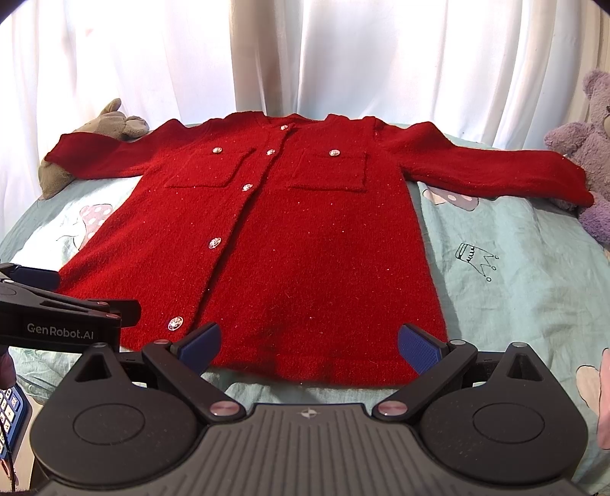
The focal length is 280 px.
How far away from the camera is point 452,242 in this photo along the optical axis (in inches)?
13.26

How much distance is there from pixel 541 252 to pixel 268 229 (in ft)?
1.22

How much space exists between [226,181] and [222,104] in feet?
1.23

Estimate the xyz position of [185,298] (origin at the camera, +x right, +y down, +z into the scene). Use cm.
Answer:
(-11.3, 3.7, 24.5)

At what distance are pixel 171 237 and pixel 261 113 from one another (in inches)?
16.42

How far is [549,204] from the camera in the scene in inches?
15.47

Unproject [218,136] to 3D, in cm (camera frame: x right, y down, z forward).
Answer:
(-17.8, -24.1, 50.9)

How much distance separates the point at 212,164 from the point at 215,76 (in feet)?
1.05

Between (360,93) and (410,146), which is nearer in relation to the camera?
(410,146)

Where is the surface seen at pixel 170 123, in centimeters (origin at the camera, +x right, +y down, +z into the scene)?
(-31.0, -30.4, 53.3)

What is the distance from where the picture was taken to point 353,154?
1.429 feet

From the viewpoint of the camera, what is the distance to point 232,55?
0.50 meters

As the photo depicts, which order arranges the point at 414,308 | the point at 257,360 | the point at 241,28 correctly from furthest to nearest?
the point at 241,28, the point at 414,308, the point at 257,360

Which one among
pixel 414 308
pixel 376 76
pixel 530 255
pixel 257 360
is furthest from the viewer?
pixel 376 76

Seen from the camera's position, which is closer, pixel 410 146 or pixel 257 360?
pixel 257 360

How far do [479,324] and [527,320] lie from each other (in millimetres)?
60

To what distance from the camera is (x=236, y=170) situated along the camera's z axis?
1.346 ft

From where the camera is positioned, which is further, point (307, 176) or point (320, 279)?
point (307, 176)

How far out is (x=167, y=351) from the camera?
81mm

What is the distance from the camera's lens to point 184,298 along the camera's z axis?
0.25 m

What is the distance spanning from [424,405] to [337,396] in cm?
16.2

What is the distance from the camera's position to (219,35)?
1.538 feet

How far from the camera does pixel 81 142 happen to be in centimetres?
48.5
